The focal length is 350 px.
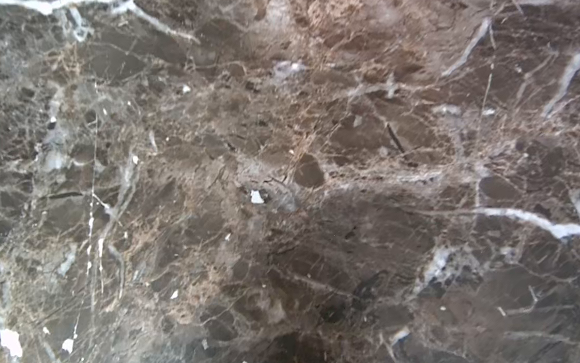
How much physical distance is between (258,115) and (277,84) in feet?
0.064

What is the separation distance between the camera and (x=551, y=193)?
0.190 m

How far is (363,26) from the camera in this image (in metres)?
0.206

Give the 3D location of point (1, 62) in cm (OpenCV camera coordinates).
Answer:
(-15.9, -6.1, 19.0)

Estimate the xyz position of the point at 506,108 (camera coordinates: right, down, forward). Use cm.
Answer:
(11.6, -3.6, 19.9)

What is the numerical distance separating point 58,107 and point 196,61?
0.078m

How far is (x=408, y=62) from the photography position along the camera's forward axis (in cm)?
20.2

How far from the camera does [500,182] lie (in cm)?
19.0

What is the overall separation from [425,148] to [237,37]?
117 millimetres

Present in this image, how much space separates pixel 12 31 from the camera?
0.194m

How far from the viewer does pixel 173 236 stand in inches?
6.87

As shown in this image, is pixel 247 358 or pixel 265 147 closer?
pixel 247 358

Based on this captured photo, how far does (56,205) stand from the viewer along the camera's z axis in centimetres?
17.4

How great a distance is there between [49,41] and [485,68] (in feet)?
0.791

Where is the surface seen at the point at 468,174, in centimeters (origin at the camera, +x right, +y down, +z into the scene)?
(9.3, -0.2, 19.0)

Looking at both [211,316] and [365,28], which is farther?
[365,28]

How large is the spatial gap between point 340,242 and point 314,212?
0.064 feet

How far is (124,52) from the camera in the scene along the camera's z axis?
0.195m

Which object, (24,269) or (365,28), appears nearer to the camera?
(24,269)

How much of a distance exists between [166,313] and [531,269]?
18.5cm

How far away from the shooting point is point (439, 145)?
0.631 feet
